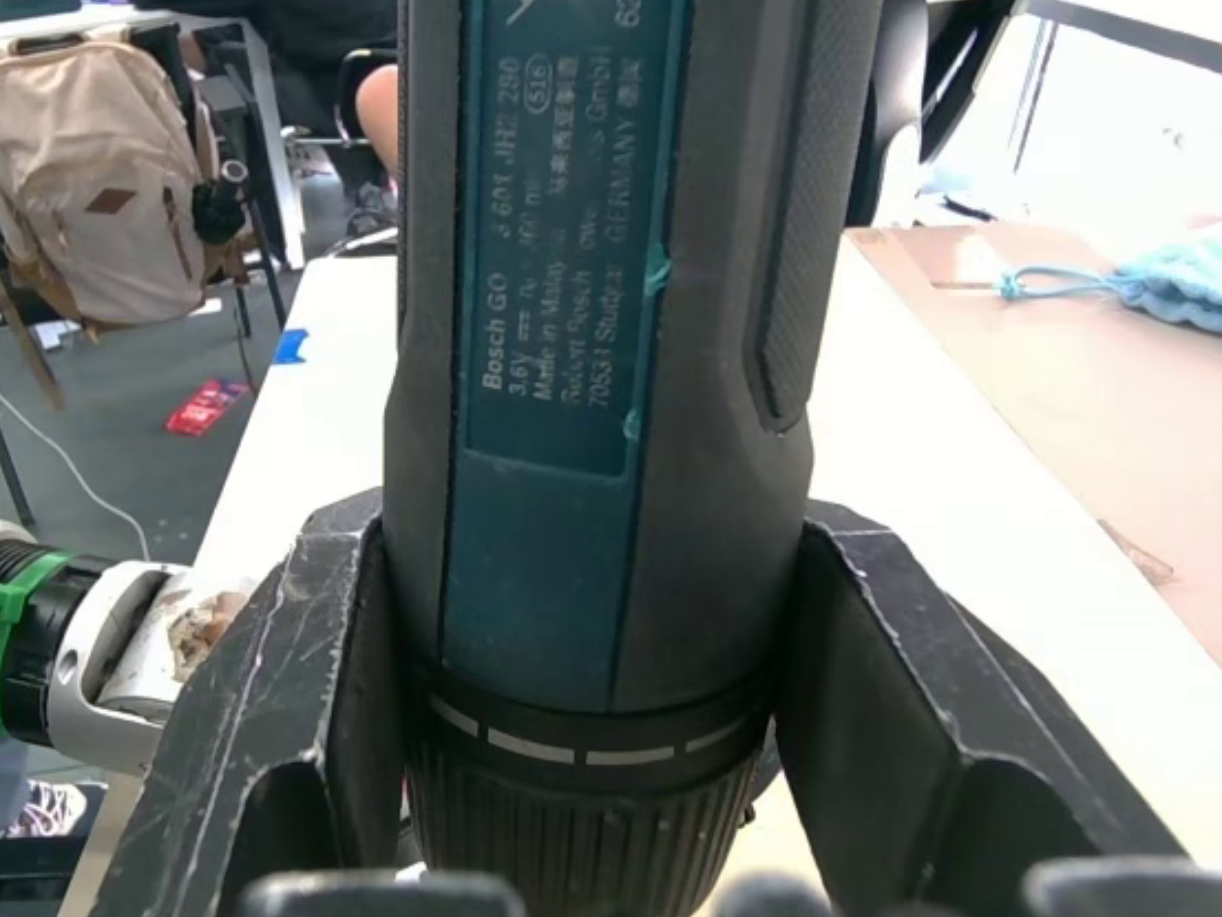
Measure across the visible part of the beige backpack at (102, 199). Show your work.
True size ≈ 39.0 cm
Edges: (79, 46), (121, 323)
Size in the image = √((121 − 79)² + (323 − 46)²) = 280 px
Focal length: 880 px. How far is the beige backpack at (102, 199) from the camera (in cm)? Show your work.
Distance from the camera = focal length × true size / size in the image = 880 × 39.0 / 280 = 122.6 cm
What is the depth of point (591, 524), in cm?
6.6
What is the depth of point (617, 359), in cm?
6.2
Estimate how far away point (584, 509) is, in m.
0.07
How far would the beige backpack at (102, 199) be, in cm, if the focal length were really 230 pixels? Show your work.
Distance from the camera = focal length × true size / size in the image = 230 × 39.0 / 280 = 32.0 cm
